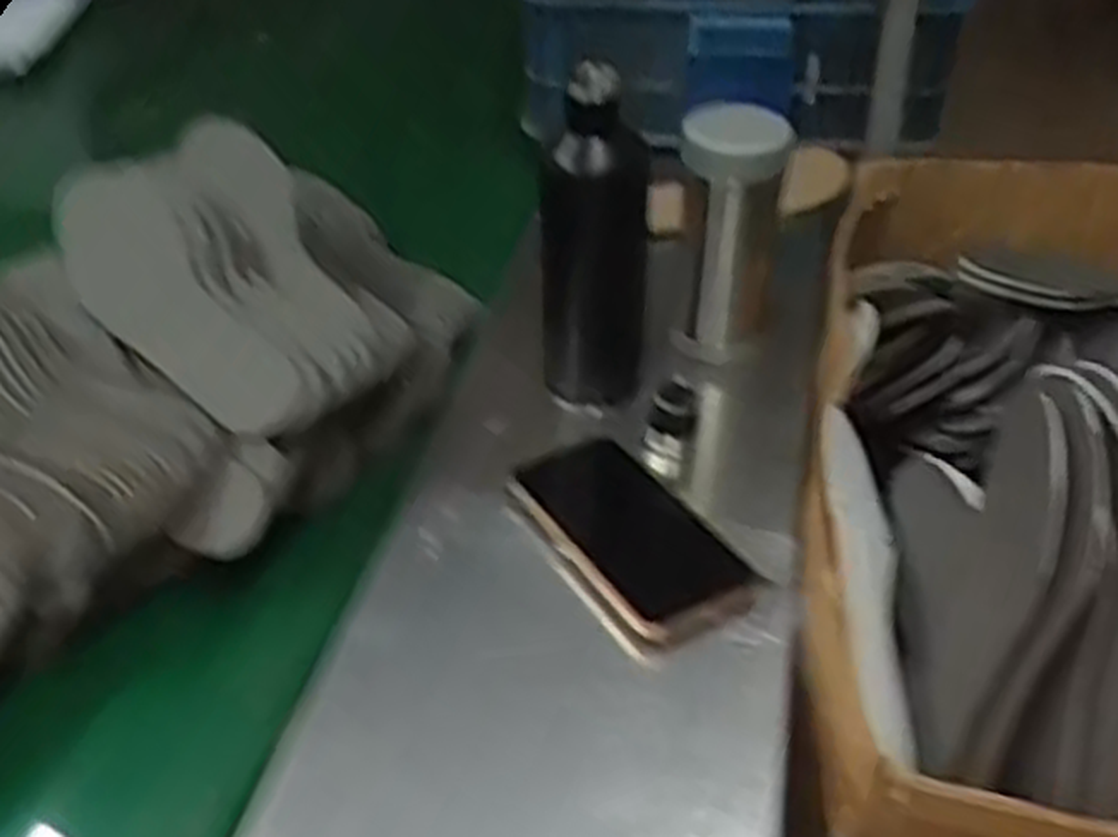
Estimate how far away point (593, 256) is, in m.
0.720
